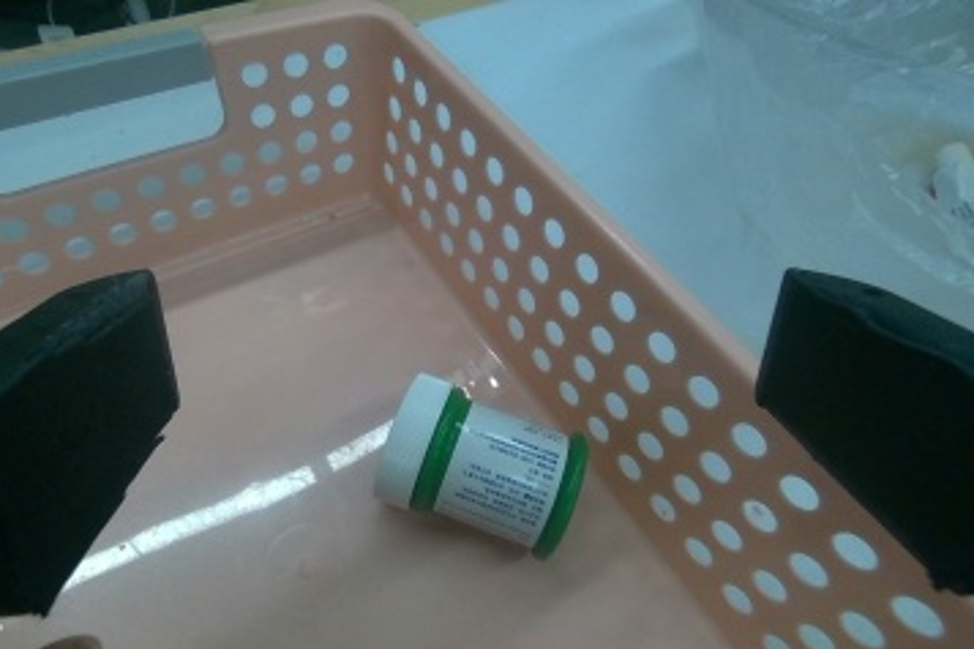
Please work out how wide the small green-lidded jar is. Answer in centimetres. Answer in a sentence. The breadth of the small green-lidded jar is about 3.2 centimeters.
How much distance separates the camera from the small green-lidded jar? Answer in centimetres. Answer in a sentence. The distance from the camera to the small green-lidded jar is 16.3 centimeters.
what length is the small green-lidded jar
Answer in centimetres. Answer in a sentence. Measured along its longest side, the small green-lidded jar is about 5.3 centimeters.
